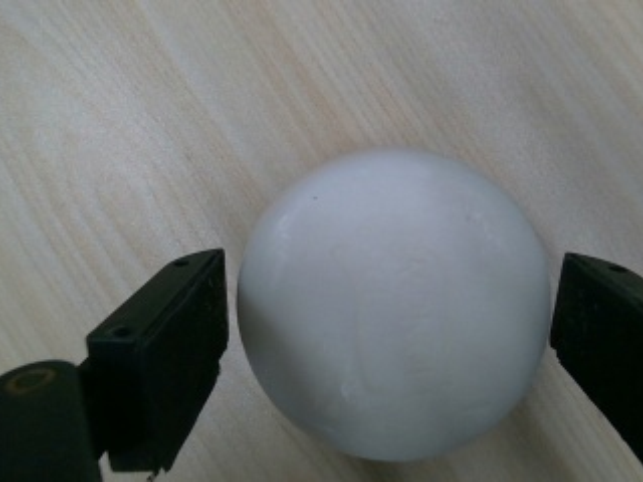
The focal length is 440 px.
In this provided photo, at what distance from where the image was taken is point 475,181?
0.274 feet

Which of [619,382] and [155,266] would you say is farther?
[155,266]

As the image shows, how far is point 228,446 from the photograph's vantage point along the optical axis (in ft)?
0.411

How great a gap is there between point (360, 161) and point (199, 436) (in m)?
0.092

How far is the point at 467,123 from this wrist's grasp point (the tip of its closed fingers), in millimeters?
45

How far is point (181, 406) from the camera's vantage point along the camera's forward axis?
0.242 ft

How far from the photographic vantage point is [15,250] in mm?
127

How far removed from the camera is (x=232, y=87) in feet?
0.393

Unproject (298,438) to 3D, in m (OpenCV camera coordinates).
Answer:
(-0.006, 0.056, 0.124)

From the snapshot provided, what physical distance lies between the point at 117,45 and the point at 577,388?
0.158 metres

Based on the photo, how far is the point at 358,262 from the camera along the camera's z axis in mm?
73

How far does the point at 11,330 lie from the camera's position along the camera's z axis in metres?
0.128

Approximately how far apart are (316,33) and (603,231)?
0.095 meters

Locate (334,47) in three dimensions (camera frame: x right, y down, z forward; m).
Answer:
(0.004, -0.052, 0.117)

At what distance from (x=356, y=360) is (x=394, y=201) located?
31 mm

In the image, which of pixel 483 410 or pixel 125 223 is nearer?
pixel 483 410

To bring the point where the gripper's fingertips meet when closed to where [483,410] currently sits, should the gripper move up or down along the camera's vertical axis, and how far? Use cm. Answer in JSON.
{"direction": "down", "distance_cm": 2.6}

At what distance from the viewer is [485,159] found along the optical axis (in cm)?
11.6

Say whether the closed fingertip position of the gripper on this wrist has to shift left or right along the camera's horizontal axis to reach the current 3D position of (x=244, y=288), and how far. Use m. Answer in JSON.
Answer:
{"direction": "left", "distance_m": 0.030}

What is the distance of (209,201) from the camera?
12.2 cm

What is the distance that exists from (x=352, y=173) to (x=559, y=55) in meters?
0.074

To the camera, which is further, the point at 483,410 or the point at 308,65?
the point at 308,65

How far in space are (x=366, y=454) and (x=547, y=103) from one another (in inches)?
3.89

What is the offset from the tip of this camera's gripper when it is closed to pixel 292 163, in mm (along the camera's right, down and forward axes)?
(-23, -28, 8)

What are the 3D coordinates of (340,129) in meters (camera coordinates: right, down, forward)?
(0.005, -0.030, 0.118)
